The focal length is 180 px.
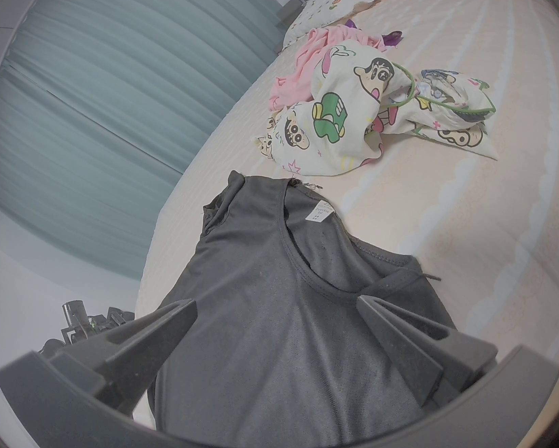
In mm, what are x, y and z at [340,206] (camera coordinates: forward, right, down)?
(184, 66, -18)

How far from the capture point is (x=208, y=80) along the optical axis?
3.411 ft

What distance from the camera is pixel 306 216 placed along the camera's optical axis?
0.197m

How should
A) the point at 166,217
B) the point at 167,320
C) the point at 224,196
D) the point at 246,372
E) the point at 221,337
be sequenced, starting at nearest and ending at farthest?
1. the point at 167,320
2. the point at 246,372
3. the point at 221,337
4. the point at 224,196
5. the point at 166,217

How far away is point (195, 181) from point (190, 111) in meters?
0.866

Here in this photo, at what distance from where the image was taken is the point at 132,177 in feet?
4.091

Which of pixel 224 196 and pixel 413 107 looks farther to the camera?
pixel 224 196

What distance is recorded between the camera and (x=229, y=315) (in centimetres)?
22.1

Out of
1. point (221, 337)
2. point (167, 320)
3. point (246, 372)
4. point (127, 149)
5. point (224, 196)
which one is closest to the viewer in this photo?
point (167, 320)

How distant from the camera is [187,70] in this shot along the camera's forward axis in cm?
93.6

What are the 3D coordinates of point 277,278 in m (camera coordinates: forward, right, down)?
(0.195, -0.002, 0.062)

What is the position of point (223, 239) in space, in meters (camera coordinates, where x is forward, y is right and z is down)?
(0.311, -0.102, 0.029)

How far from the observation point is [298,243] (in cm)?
19.6

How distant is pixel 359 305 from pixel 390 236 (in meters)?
0.077

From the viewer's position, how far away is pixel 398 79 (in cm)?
10.4

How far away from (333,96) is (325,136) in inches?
1.60

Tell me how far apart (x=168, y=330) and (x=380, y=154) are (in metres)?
0.220

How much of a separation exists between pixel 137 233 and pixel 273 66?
6.592 feet

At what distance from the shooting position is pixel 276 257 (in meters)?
0.206

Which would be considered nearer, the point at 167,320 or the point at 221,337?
the point at 167,320

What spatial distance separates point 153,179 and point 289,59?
56.80 inches

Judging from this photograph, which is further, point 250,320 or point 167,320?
point 250,320

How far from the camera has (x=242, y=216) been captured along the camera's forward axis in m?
0.296
